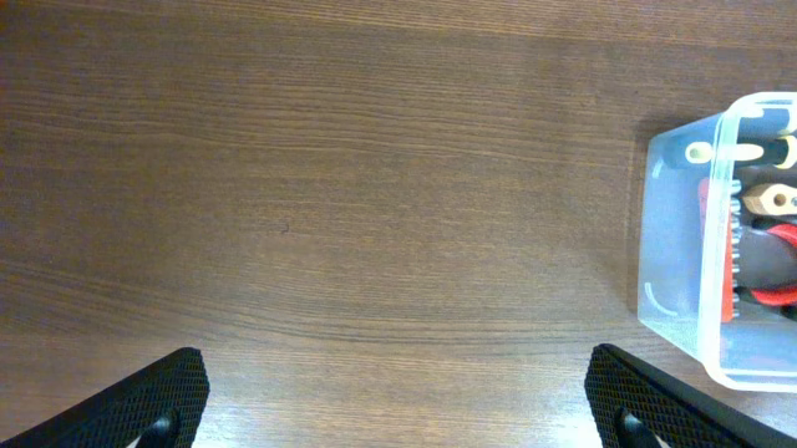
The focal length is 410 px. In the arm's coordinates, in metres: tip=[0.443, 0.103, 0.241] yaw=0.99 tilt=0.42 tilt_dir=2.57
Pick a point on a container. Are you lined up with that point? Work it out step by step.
Container: at (742, 346)
Where the gripper would land: (399, 253)
Error right in the picture ≈ 0.304 m
Error up in the picture ≈ -0.079 m
Picture right, in the arm's axes = (cos(yaw), sin(yaw)) = (cos(0.99), sin(0.99)) = (0.549, 0.836)
Picture up, in the arm's axes = (-sin(yaw), cos(yaw)) = (-0.836, 0.549)
Move = error right * picture right + error up * picture up = 0.304 * (0.549, 0.836) + (-0.079) * (-0.836, 0.549) = (0.233, 0.211) m
Target = tip + move = (0.443, 0.103) + (0.233, 0.211) = (0.676, 0.314) m
Length of the move = sqrt(0.233^2 + 0.211^2) = 0.314 m
Lined up (within 0.02 m)? 0.314 >= 0.02, so no
